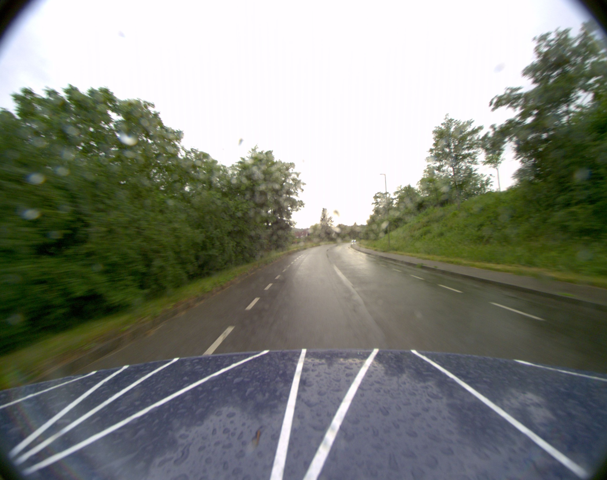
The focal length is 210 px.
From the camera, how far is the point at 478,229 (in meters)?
14.2

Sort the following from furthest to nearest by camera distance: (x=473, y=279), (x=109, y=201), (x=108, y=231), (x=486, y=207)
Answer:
(x=486, y=207)
(x=473, y=279)
(x=109, y=201)
(x=108, y=231)

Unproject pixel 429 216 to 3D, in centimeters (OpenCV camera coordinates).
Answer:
(1485, -306, 2534)

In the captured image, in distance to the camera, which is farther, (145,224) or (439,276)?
(439,276)

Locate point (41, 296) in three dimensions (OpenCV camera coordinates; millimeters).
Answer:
(-4184, 860, 3391)

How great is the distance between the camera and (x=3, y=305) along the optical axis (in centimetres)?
226

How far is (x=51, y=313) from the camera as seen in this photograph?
3436 mm

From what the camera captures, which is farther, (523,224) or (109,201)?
(523,224)

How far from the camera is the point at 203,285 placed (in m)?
7.18

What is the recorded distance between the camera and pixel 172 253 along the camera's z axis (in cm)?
530

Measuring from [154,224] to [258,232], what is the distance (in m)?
9.50

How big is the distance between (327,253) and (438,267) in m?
15.2

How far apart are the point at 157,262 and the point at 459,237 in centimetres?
1647

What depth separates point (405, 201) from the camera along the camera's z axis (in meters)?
45.8

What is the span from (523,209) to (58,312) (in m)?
18.1

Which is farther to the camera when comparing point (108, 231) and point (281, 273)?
point (281, 273)

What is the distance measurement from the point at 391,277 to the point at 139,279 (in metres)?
8.78

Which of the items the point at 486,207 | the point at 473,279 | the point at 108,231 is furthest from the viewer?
the point at 486,207

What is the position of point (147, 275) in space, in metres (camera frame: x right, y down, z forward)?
(-3.90, 0.83, 5.30)

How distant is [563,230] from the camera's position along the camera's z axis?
27.3 ft

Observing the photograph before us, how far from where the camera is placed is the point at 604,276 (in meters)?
6.01

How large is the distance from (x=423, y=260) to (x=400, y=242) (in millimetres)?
7844

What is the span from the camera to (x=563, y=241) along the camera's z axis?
8268mm
